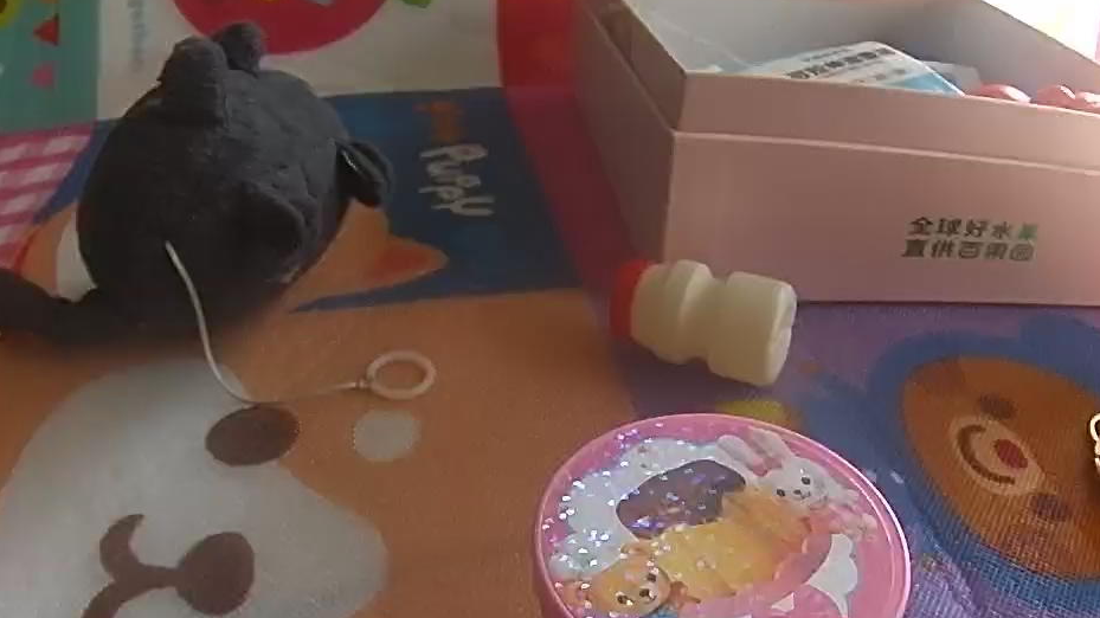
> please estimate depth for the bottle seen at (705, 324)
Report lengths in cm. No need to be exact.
21 cm.
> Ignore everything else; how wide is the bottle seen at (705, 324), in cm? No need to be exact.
2 cm.
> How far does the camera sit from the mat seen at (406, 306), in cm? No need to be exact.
25 cm.
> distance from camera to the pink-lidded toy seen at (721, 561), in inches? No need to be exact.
5 in.
